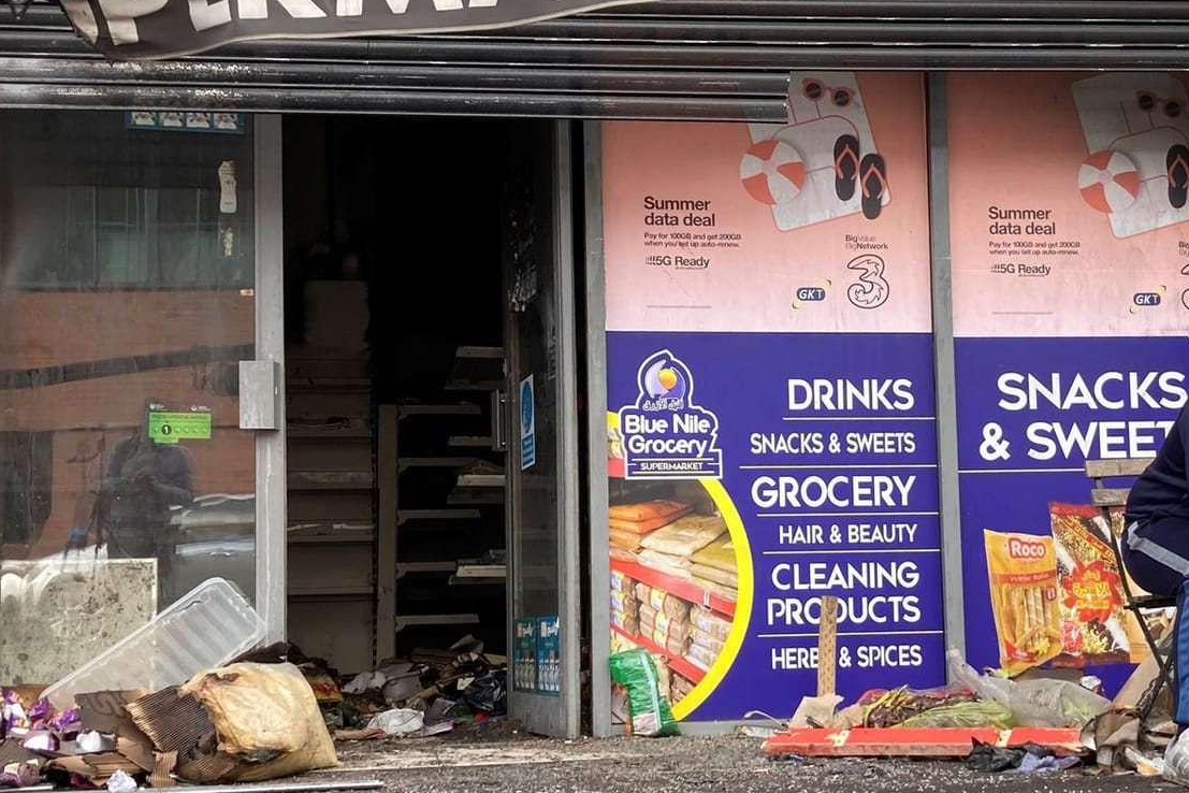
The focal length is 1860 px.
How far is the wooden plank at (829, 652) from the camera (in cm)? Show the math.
Opposite edges: (829, 594), (826, 696)
True size ≈ 39.3 cm
Apparent size = √((829 - 826)² + (696 - 594)²) = 102 px
Distance = focal length · true size / apparent size = 1860 · 39.3 / 102 = 716.6 cm
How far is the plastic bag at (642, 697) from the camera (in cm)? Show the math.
Opposite edges: (627, 649), (656, 737)
True size ≈ 35.2 cm
Apparent size = √((656 - 627)² + (737 - 649)²) = 93 px
Distance = focal length · true size / apparent size = 1860 · 35.2 / 93 = 704.0 cm
